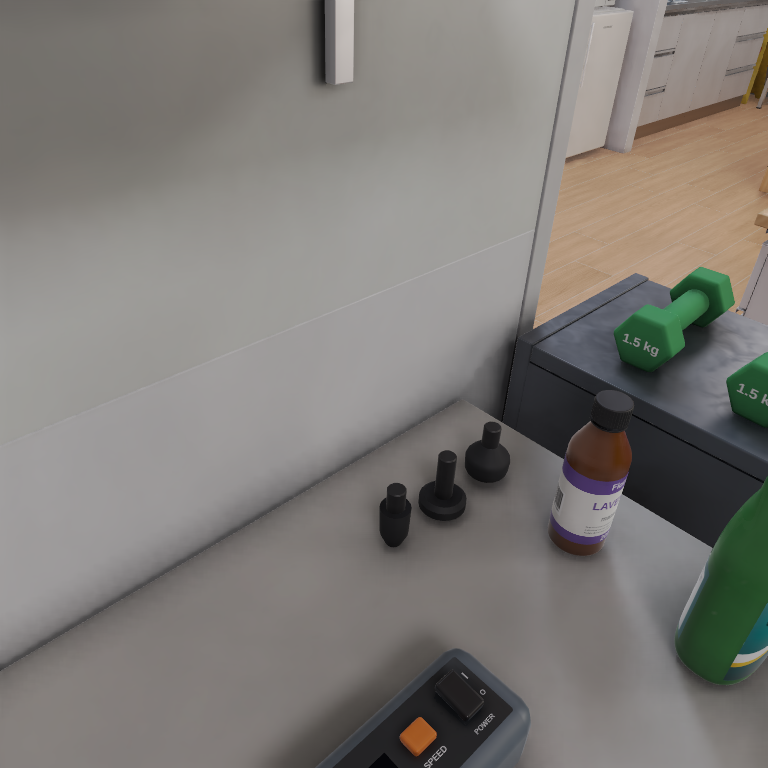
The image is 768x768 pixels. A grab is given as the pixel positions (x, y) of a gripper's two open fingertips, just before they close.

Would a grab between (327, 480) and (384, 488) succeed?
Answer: No

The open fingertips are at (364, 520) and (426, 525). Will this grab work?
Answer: Yes

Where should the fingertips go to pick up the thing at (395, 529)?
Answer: [[366, 516], [424, 519]]

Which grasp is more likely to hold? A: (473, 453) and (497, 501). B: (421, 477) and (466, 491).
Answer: B

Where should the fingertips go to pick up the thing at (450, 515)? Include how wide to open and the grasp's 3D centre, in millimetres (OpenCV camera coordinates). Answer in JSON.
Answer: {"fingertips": [[422, 482], [465, 488]], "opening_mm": 37, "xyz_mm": [52, 87, 580]}

